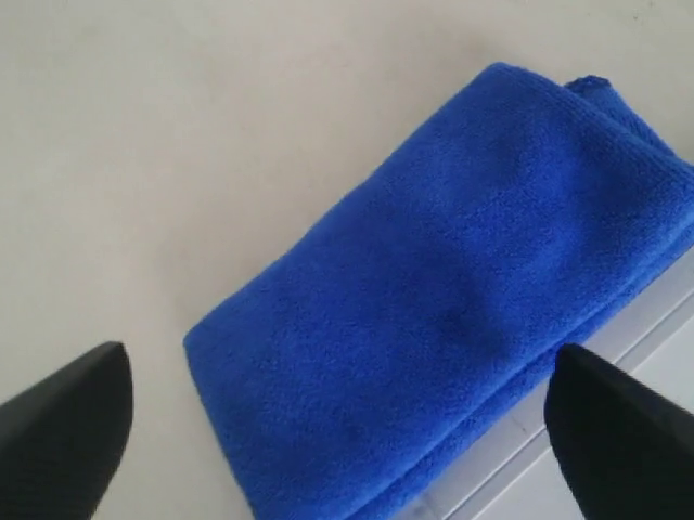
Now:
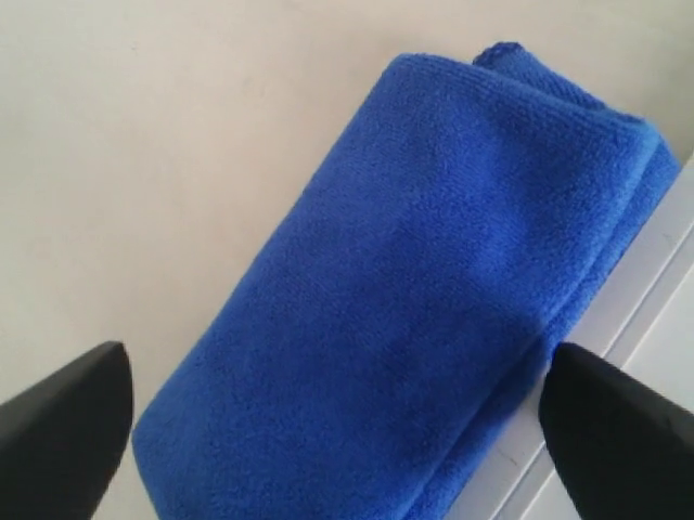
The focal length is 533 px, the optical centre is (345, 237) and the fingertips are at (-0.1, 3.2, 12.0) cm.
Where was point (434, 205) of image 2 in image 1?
[508, 203]
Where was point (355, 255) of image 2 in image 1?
[428, 229]
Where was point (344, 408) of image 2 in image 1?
[395, 355]
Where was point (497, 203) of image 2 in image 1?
[563, 213]
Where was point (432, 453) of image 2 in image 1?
[466, 406]
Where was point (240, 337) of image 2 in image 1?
[308, 277]
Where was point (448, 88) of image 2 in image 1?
[543, 105]
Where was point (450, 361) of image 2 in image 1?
[496, 335]
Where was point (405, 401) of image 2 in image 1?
[451, 360]
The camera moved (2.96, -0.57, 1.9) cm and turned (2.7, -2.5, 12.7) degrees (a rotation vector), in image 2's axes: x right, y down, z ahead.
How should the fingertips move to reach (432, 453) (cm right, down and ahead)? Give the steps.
In image 1: (466, 406)
Lens distortion: small
With the camera's turn undone = (466, 406) rotated by (-2.7, 2.5, -12.7) degrees = (531, 402)
Disparity in x = 531 - 432 = 99 px
Pixels from centre = 531 - 345 = 186 px
Depth = (focal length * move right - pixels from centre * move ahead) / disparity = (533 * 2.96 - 186 * 1.9) / 99 = (1577.68 - 353.4) / 99 = 1224.28 / 99 = 12.4 cm
Right of the camera = (x - centre x) * depth / focal length = (432 - 345) * 12.4 / 533 = 2.0 cm
Down from the camera = (y - centre y) * depth / focal length = (453 - 237) * 12.4 / 533 = 5.0 cm
Offset = (right, down, depth) - fingertips = (2.0, 5.0, 12.4) - (-0.1, 3.2, 12.0) = (2.1, 1.8, 0.4) cm
Between the fingers? maybe
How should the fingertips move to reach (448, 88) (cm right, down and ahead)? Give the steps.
In image 1: (543, 105)
Lens distortion: small
With the camera's turn undone = (543, 105) rotated by (-2.7, 2.5, -12.7) degrees = (536, 86)
Disparity in x = 536 - 448 = 88 px
Pixels from centre = 536 - 345 = 191 px
Depth = (focal length * move right - pixels from centre * move ahead) / disparity = (533 * 2.96 - 191 * 1.9) / 88 = (1577.68 - 362.9) / 88 = 1214.78 / 88 = 13.8 cm
Right of the camera = (x - centre x) * depth / focal length = (448 - 345) * 13.8 / 533 = 2.7 cm
Down from the camera = (y - centre y) * depth / focal length = (88 - 237) * 13.8 / 533 = -3.9 cm
Offset = (right, down, depth) - fingertips = (2.7, -3.9, 13.8) - (-0.1, 3.2, 12.0) = (2.8, -7.1, 1.8) cm
Between the fingers? no
